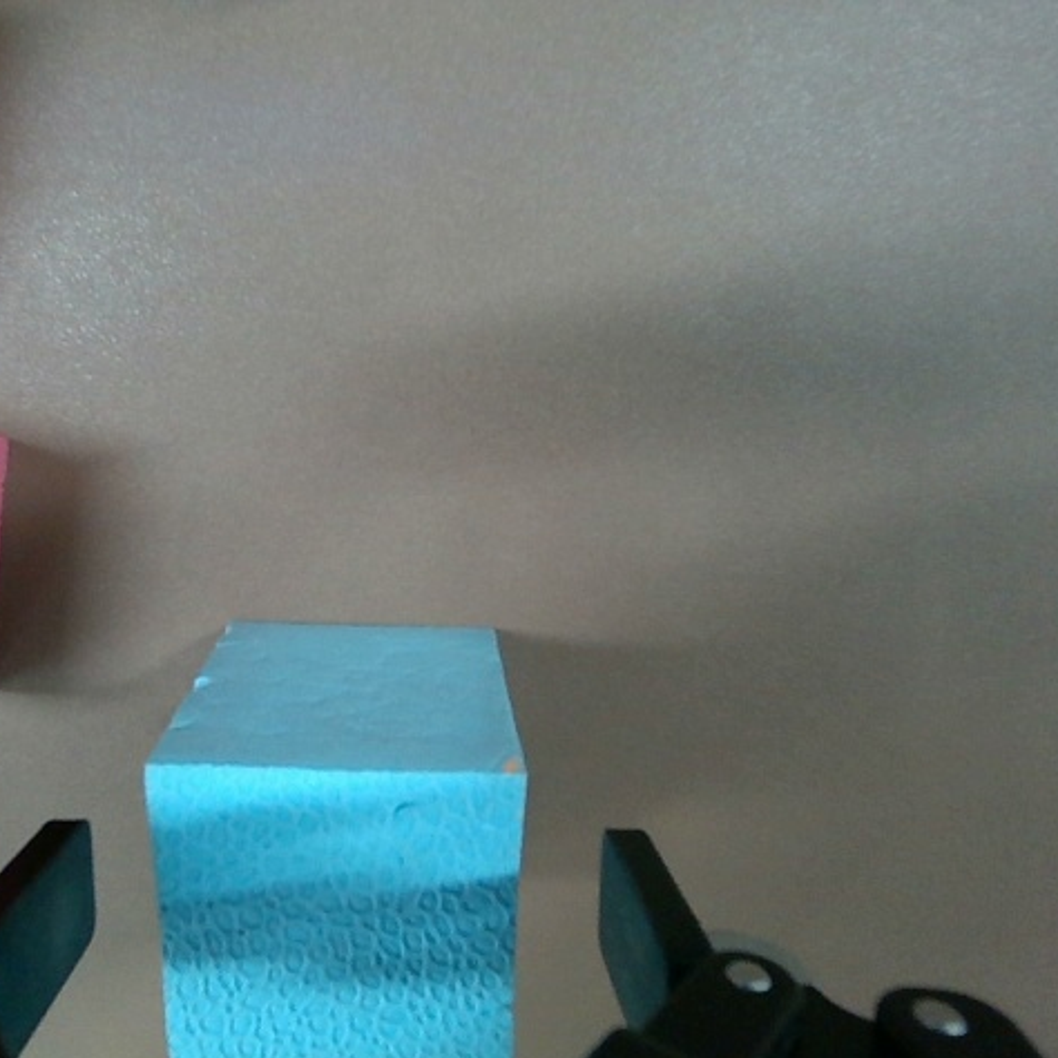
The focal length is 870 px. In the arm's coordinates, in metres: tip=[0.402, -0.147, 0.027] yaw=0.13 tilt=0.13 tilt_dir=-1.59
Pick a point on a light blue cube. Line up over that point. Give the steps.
Light blue cube: pixel (342, 838)
Going straight down, the gripper lands at: (347, 872)
Error right in the picture ~ 0.002 m
Error up in the picture ~ 0.023 m
Picture right, in the arm's axes = (cos(yaw), sin(yaw)) = (cos(0.13), sin(0.13)) = (0.992, 0.130)
Picture up, in the arm's axes = (-sin(yaw), cos(yaw)) = (-0.130, 0.992)
Move = error right * picture right + error up * picture up = 0.002 * (0.992, 0.130) + 0.023 * (-0.130, 0.992) = (-0.001, 0.023) m
New position = tip + move = (0.402, -0.147) + (-0.001, 0.023) = (0.401, -0.124) m
Distance to move = sqrt((-0.001)**2 + 0.023**2) = 0.023 m
Lined up to begin with (within 0.02 m)? 0.023 >= 0.02, so no
